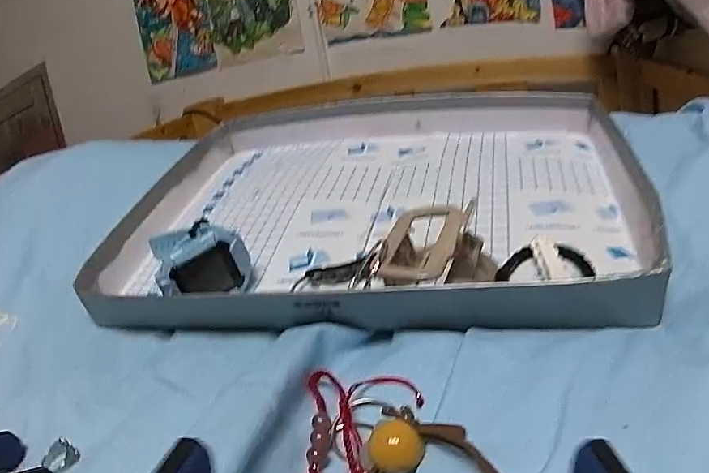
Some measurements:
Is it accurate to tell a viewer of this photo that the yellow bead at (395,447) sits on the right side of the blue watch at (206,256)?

yes

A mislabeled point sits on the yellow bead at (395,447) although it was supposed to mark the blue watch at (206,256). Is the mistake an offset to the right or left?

right

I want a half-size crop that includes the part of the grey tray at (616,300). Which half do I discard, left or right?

left

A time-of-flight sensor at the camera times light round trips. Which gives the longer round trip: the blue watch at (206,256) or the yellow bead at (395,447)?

the blue watch

